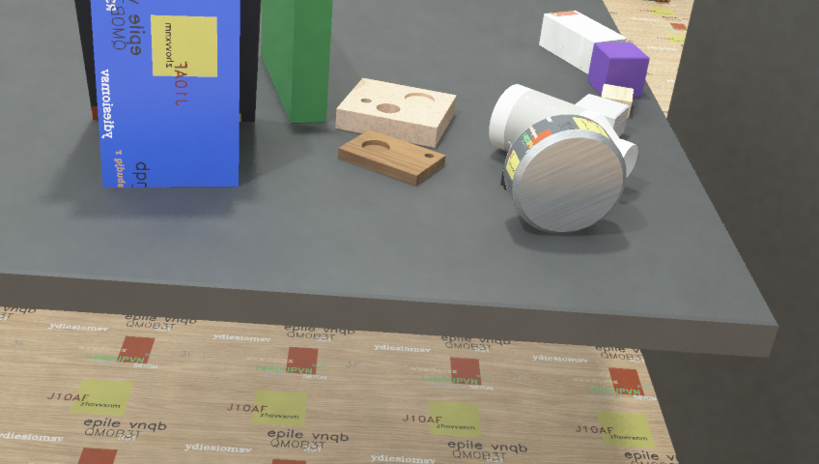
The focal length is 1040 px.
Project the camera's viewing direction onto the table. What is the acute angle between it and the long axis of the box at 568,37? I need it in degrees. 32
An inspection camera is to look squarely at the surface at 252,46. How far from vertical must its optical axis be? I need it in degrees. 63
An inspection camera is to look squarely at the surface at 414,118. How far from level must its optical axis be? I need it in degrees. 88
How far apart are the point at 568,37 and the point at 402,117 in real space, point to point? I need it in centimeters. 27.9
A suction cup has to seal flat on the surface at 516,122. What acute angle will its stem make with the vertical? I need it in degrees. 68
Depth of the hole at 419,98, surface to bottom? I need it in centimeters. 0.3
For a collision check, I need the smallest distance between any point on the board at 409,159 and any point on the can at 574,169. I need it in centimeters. 7.6
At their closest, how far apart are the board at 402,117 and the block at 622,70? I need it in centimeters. 16.3
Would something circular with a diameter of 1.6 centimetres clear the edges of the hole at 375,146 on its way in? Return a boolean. true
